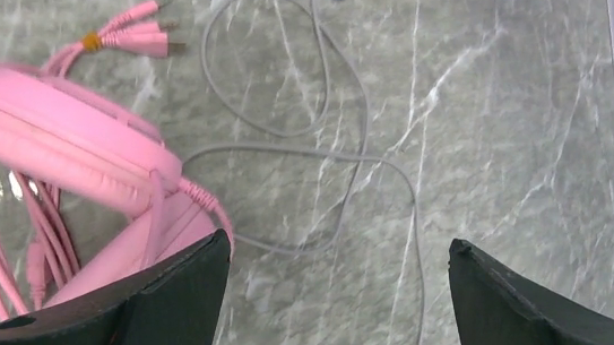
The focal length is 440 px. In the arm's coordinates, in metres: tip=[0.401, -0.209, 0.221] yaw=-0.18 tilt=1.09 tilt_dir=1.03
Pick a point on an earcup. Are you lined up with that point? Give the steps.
Earcup: pixel (186, 224)
Going straight down, the gripper lands at: (191, 240)
Gap right in the picture ≈ -0.025 m
Gap up in the picture ≈ 0.009 m
Picture right, in the arm's axes = (cos(yaw), sin(yaw)) = (cos(-0.18), sin(-0.18)) = (0.984, -0.179)
Picture up, in the arm's axes = (-sin(yaw), cos(yaw)) = (0.179, 0.984)
Move = gap right × picture right + gap up × picture up = -0.025 × (0.984, -0.179) + 0.009 × (0.179, 0.984) = (-0.023, 0.013) m
Goal = tip + move = (0.401, -0.209) + (-0.023, 0.013) = (0.378, -0.196) m
Length of the move = √((-0.023)² + 0.013²) = 0.026 m
Lined up (within 0.02 m)? 0.026 ≥ 0.02, so no
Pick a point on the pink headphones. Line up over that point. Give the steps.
Pink headphones: pixel (66, 139)
Going straight down, the gripper lands at: (191, 240)
Gap right in the picture ≈ -0.080 m
Gap up in the picture ≈ 0.043 m
Picture right, in the arm's axes = (cos(yaw), sin(yaw)) = (cos(-0.18), sin(-0.18)) = (0.984, -0.179)
Picture up, in the arm's axes = (-sin(yaw), cos(yaw)) = (0.179, 0.984)
Move = gap right × picture right + gap up × picture up = -0.080 × (0.984, -0.179) + 0.043 × (0.179, 0.984) = (-0.071, 0.057) m
Goal = tip + move = (0.401, -0.209) + (-0.071, 0.057) = (0.330, -0.152) m
Length of the move = √((-0.071)² + 0.057²) = 0.091 m
Lined up already (within 0.02 m)? 0.091 ≥ 0.02, so no
